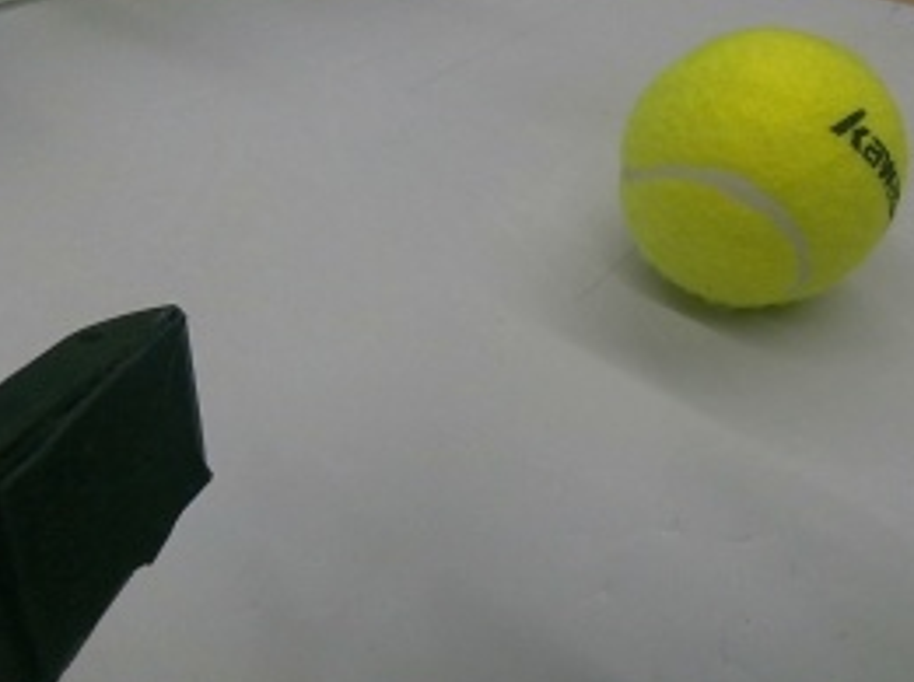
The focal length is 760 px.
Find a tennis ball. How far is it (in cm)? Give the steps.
Pixel: (761, 145)
Edge pixels: (625, 167), (905, 167)
Apparent span = 905 − 625 = 280 px
Real span ≈ 6.0 cm
Distance from the camera = focal length × real span ÷ apparent span = 760 × 6.0 ÷ 280 = 16.3 cm
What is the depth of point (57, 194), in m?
0.235
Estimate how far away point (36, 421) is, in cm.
6.3
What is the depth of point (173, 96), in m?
0.284
